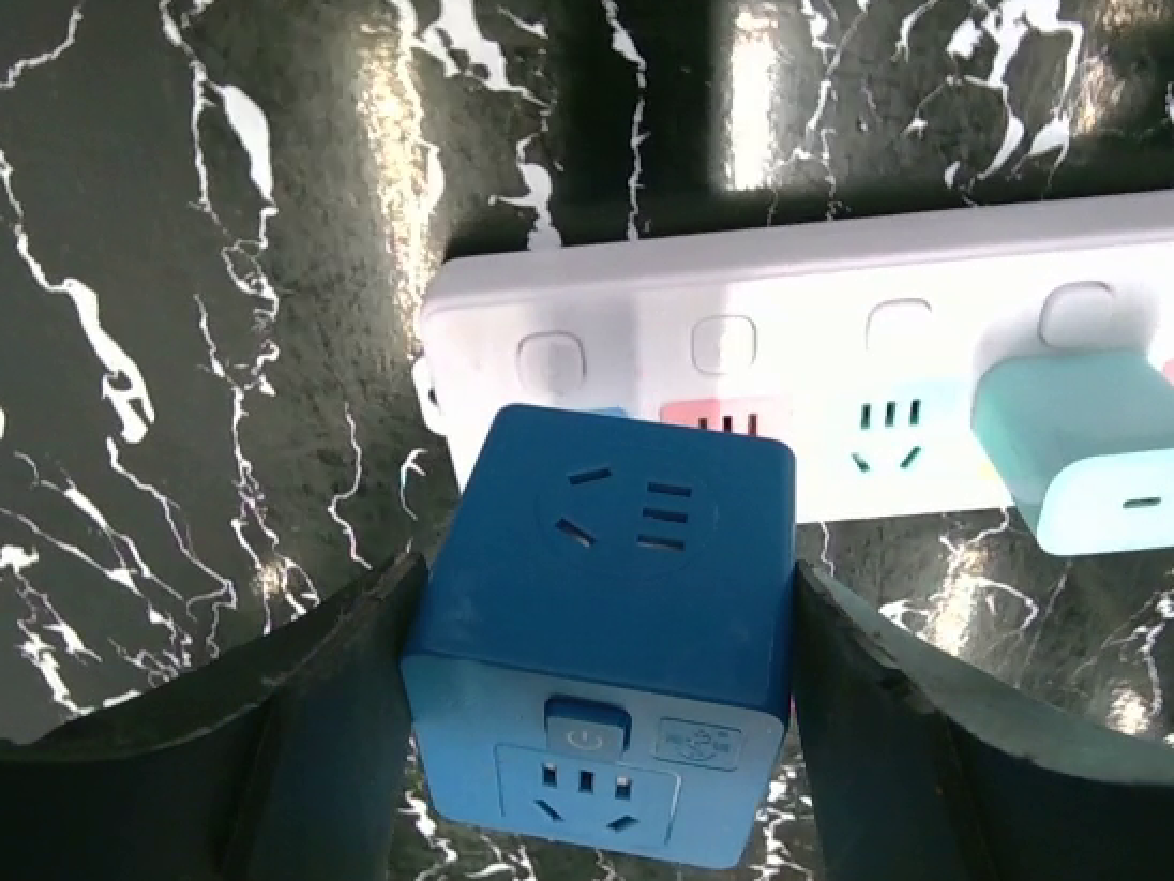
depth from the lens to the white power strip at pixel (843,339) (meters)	0.200
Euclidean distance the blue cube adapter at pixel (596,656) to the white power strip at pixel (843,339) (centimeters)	11.4
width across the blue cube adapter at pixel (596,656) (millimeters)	54
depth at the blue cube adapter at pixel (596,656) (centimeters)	11.9
